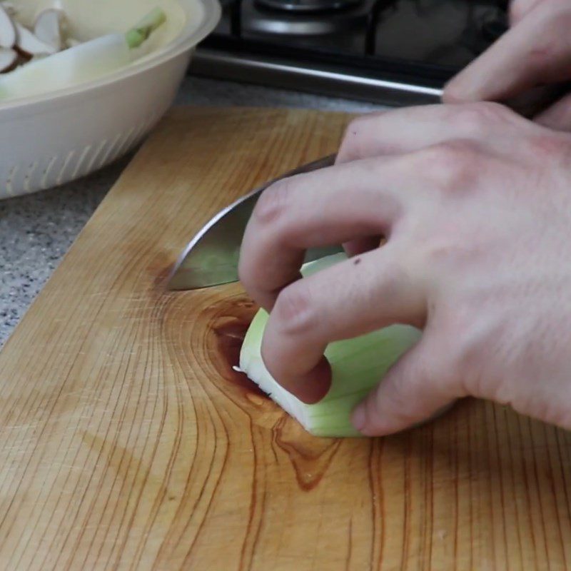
- Where along the depth axis is the surface at (265, 208), counting from the camera? No need to be exact. Write numbers in words.
- Forty-four centimetres.
- How far into the scene is the green vegetable near (344, 364), counting from the camera? No need to be exact. Write numbers in words.
- Fifty-one centimetres.
- Of the surface at (28, 280) and the surface at (177, 434), which one is farther from the camera?
- The surface at (28, 280).
- Find the depth of the kitchen knife. No need to be exact. Write numbers in words.
- Fifty-six centimetres.
